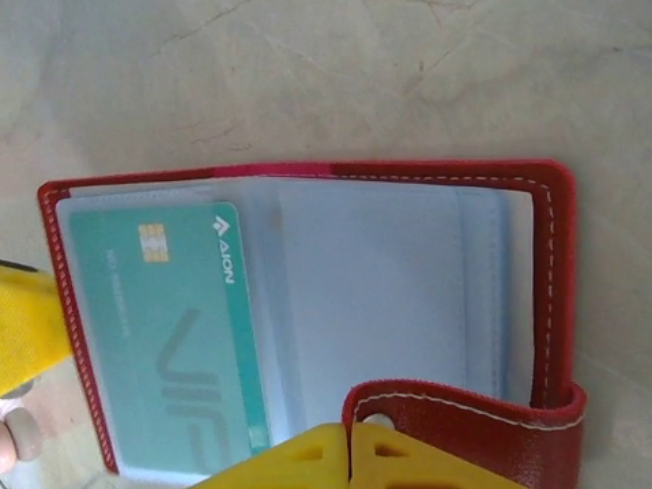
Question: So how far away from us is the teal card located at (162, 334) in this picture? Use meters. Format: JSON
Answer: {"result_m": 0.154}

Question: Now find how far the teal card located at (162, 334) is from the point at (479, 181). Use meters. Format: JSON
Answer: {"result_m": 0.100}

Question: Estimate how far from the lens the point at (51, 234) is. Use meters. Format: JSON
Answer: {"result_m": 0.162}

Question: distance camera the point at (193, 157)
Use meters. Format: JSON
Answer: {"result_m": 0.173}

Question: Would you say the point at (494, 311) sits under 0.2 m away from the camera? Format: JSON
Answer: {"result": true}

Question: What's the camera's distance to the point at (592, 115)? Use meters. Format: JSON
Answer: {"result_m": 0.088}

